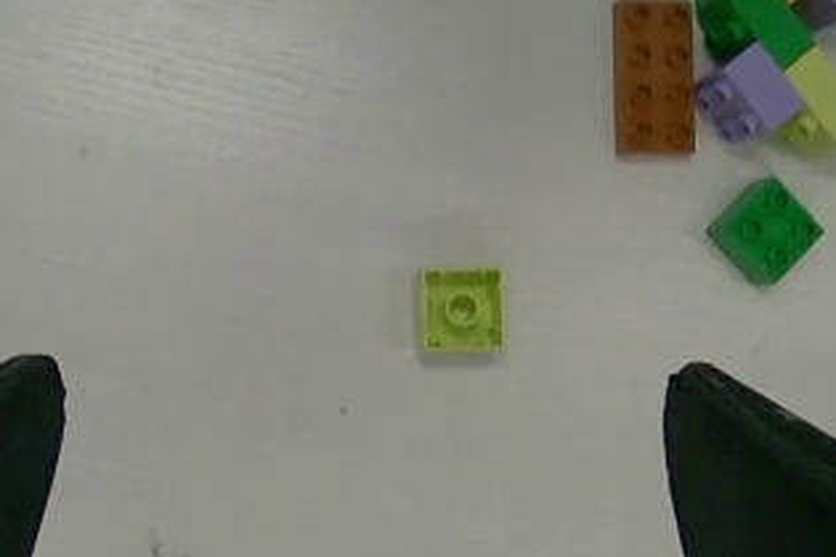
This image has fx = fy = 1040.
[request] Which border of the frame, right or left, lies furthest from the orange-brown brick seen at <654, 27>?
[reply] Left
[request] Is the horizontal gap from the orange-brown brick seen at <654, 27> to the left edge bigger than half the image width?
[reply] Yes
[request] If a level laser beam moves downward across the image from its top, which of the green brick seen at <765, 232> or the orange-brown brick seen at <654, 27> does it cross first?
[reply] The orange-brown brick
